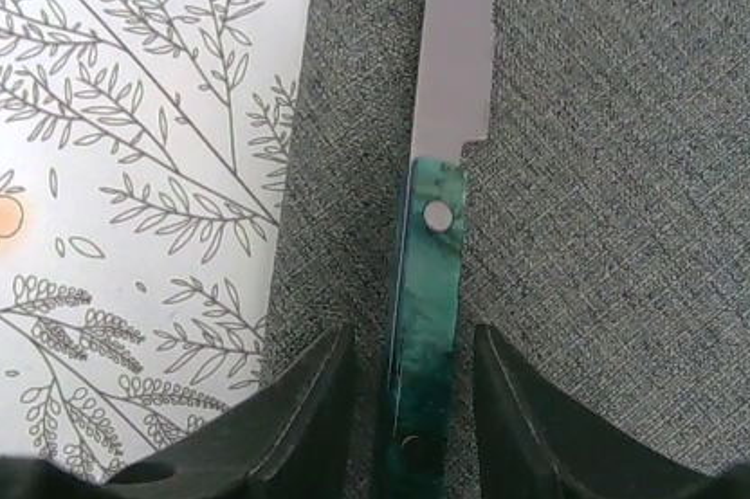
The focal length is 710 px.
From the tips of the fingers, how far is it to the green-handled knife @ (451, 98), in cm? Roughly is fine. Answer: Straight-line range from the fingertips to the green-handled knife @ (451, 98): 6cm.
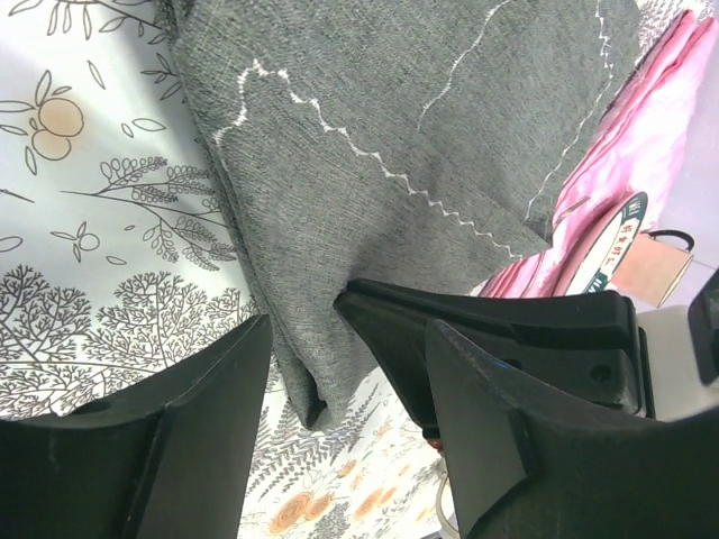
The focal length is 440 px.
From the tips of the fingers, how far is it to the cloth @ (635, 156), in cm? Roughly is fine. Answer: Straight-line range from the fingertips to the cloth @ (635, 156): 45cm.
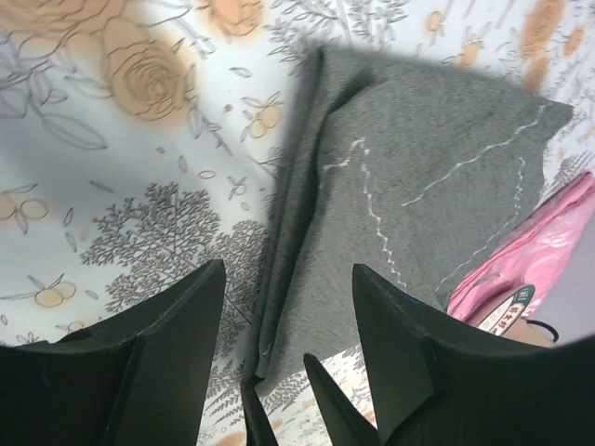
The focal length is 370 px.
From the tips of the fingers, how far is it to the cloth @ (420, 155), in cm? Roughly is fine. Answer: Straight-line range from the fingertips to the cloth @ (420, 155): 13cm.
